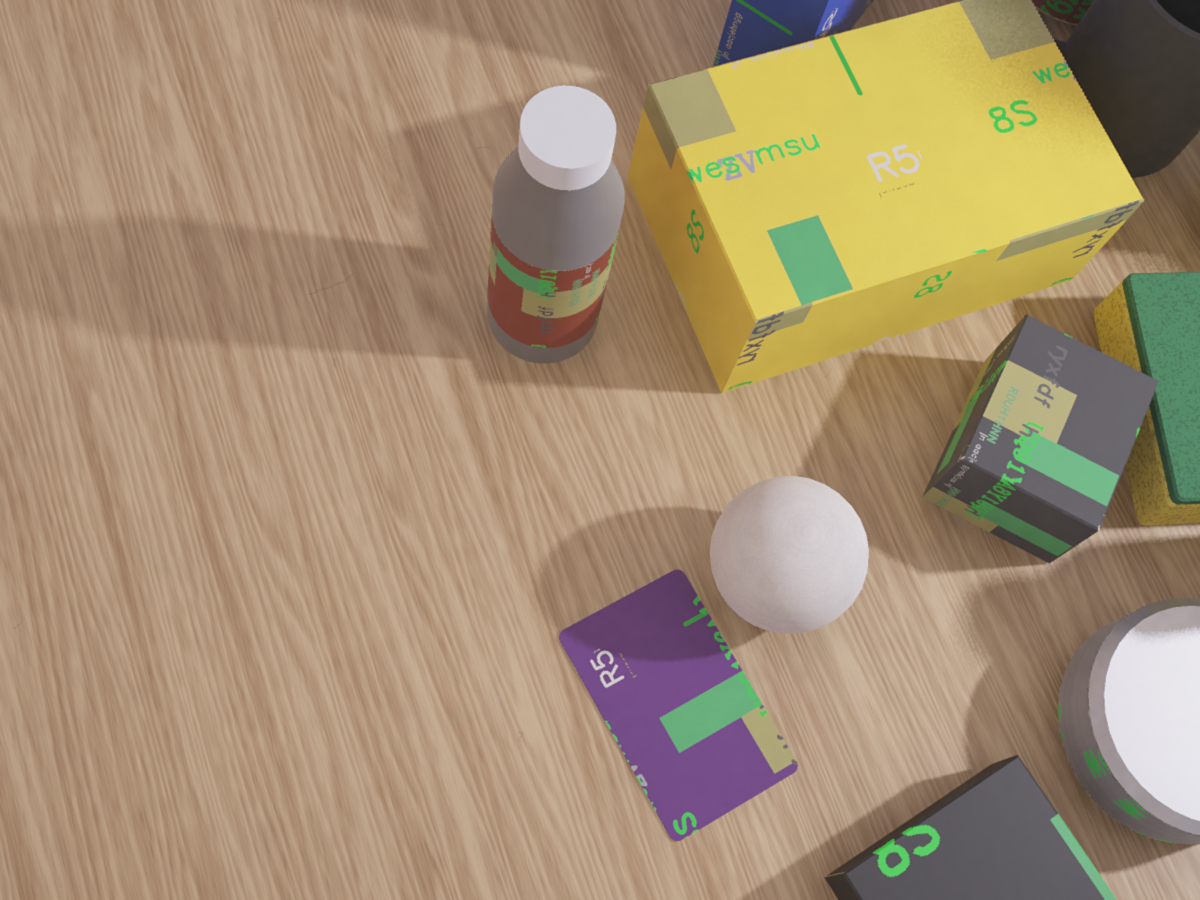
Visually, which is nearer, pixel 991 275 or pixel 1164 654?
pixel 1164 654

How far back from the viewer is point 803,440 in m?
0.546

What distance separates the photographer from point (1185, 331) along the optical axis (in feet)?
1.776

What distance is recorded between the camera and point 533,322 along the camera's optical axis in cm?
51.2

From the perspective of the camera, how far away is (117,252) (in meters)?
0.545

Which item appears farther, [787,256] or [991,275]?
[991,275]

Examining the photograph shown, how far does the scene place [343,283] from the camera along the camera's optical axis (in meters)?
0.550

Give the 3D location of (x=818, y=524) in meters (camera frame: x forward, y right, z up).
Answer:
(0.474, 0.075, -0.026)

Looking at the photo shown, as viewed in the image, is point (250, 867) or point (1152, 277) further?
point (1152, 277)

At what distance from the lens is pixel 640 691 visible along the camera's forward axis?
504 mm

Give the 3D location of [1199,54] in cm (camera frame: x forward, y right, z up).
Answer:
(52.4, 22.7, 15.0)

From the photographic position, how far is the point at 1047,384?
1.686ft

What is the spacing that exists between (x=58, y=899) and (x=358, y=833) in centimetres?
10.0

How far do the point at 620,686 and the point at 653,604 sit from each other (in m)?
0.033

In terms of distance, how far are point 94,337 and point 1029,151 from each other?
364 mm

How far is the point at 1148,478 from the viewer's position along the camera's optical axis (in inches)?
21.12

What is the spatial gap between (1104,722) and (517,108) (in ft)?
1.102
